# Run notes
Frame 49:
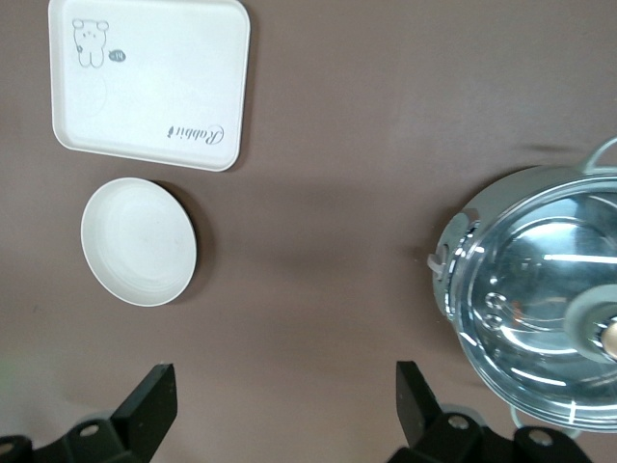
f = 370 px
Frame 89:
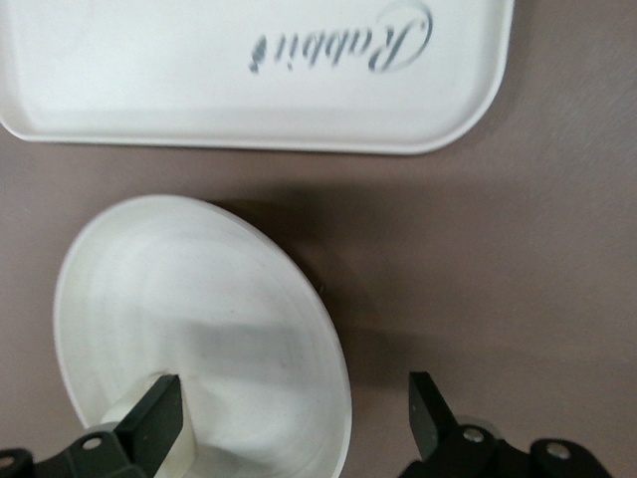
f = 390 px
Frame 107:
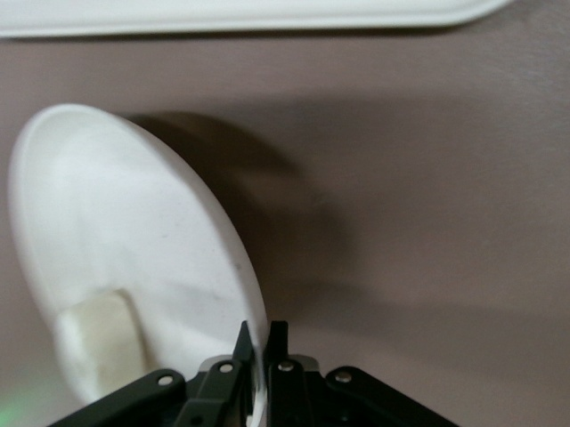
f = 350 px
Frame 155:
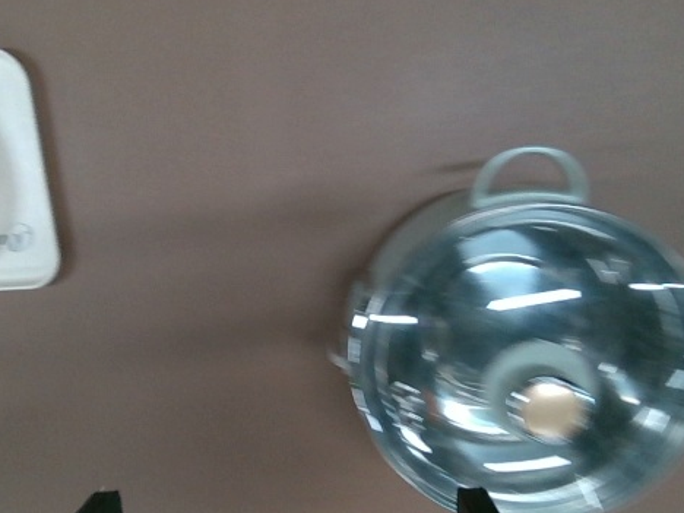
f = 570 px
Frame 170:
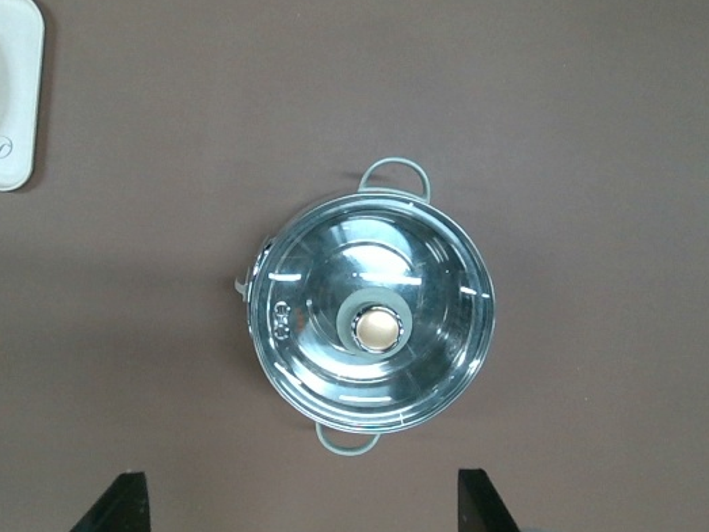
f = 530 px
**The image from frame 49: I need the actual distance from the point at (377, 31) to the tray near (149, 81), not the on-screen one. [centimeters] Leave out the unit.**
31.9

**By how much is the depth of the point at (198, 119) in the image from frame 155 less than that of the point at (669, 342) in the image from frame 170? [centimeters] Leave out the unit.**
16.5

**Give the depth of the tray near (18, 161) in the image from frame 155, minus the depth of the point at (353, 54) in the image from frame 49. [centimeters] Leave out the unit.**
6.9

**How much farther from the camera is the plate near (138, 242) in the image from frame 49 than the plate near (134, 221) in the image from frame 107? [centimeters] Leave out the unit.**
38.9

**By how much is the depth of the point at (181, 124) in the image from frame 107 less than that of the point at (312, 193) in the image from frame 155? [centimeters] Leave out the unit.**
33.9

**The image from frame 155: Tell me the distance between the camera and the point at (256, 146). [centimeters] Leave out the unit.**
51.0

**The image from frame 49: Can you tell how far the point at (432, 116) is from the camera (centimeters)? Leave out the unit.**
45.1

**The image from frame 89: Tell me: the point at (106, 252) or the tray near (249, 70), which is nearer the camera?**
tray near (249, 70)

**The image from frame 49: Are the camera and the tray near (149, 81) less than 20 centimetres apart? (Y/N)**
N.

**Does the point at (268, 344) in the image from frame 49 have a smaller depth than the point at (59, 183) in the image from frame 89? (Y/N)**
N.

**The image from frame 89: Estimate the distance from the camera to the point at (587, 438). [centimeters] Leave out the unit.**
16.8

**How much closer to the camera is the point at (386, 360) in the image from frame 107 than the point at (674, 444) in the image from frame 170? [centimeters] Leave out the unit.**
51.4

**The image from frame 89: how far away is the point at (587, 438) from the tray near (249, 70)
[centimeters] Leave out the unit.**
23.2

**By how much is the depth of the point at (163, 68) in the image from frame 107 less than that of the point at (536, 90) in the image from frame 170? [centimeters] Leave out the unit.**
46.2

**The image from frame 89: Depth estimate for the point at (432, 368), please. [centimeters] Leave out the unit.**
18.8

